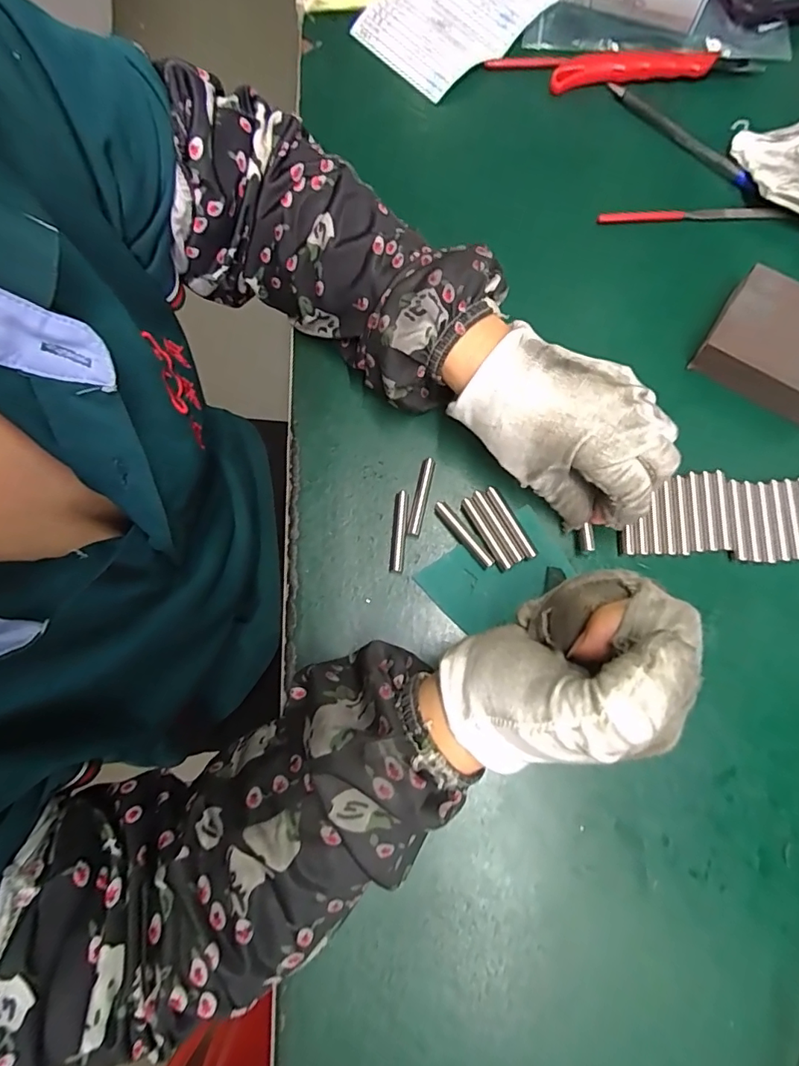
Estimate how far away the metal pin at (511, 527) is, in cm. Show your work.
Endpoints: (487, 487), (533, 558)
Physical span ≈ 4.9 cm
Apparent span = sqrt((533 - 487)^2 + (558 - 487)^2) = 85 px
Focal length ≈ 500 px
Distance from the camera = focal length * physical span / apparent span = 500 * 4.9 / 85 = 28.8 cm
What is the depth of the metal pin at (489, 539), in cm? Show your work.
Endpoints: (463, 499), (507, 570)
Physical span ≈ 4.8 cm
Apparent span = sqrt((507 - 463)^2 + (570 - 499)^2) = 84 px
Distance from the camera = focal length * physical span / apparent span = 500 * 4.8 / 84 = 28.6 cm
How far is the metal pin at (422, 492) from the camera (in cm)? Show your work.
Endpoints: (430, 458), (411, 536)
Physical span ≈ 4.8 cm
Apparent span = sqrt((430 - 411)^2 + (536 - 458)^2) = 80 px
Distance from the camera = focal length * physical span / apparent span = 500 * 4.8 / 80 = 30.0 cm
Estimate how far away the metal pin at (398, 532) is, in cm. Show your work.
Endpoints: (402, 490), (396, 573)
Physical span ≈ 4.9 cm
Apparent span = sqrt((402 - 396)^2 + (573 - 490)^2) = 83 px
Distance from the camera = focal length * physical span / apparent span = 500 * 4.9 / 83 = 29.5 cm
